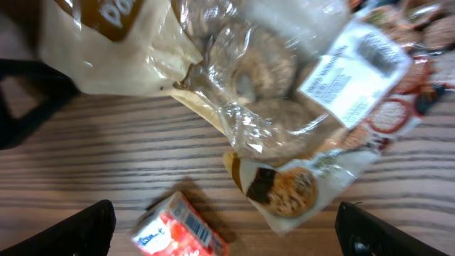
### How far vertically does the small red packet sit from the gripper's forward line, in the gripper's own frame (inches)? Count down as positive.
+3.0

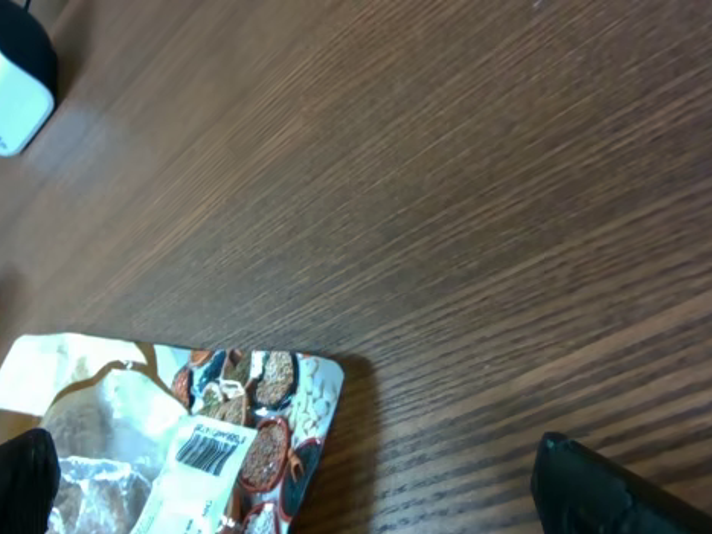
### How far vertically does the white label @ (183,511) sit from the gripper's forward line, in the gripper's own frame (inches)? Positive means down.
+2.2

